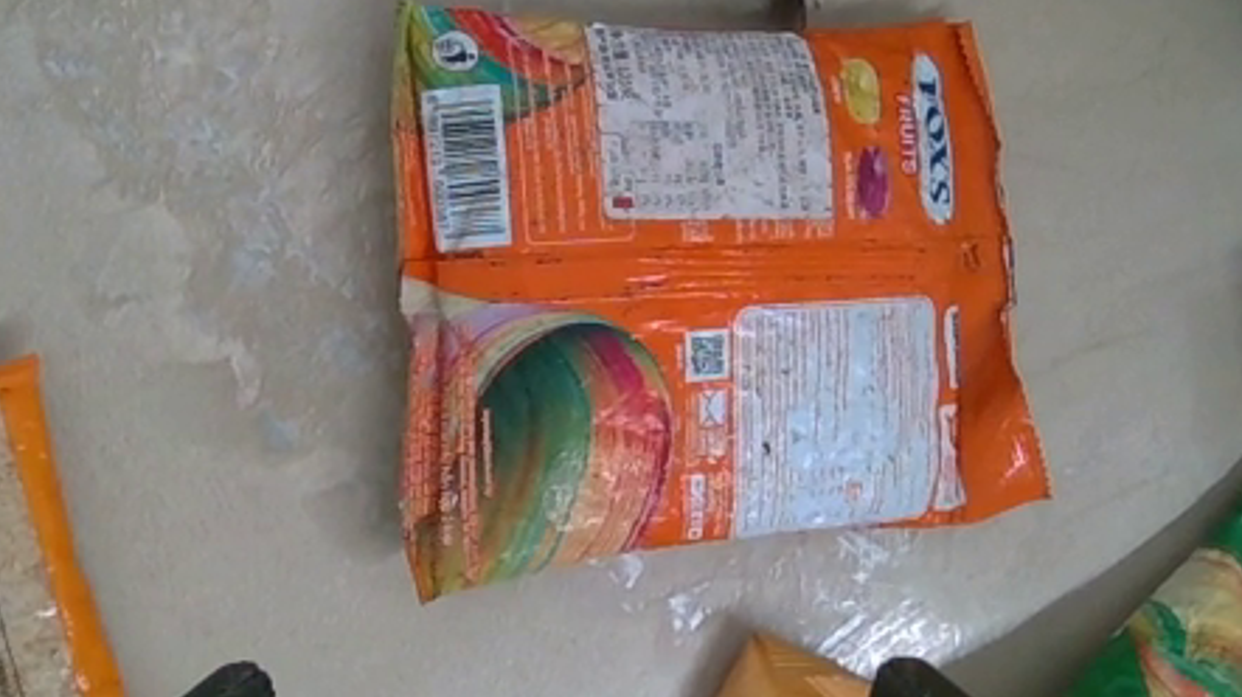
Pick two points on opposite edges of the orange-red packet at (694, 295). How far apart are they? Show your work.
Physical span: about 12.1 cm
Edges: (657, 31), (729, 534)
Span in pixels = sqrt((729 - 657)^2 + (534 - 31)^2) = 508 px
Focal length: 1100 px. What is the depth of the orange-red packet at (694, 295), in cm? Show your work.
Depth = focal length * physical span / span in pixels = 1100 * 12.1 / 508 = 26.2 cm
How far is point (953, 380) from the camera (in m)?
0.287
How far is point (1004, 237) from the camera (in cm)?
29.5
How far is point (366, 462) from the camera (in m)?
0.259
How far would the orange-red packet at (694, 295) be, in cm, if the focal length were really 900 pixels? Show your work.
Depth = focal length * physical span / span in pixels = 900 * 12.1 / 508 = 21.4 cm
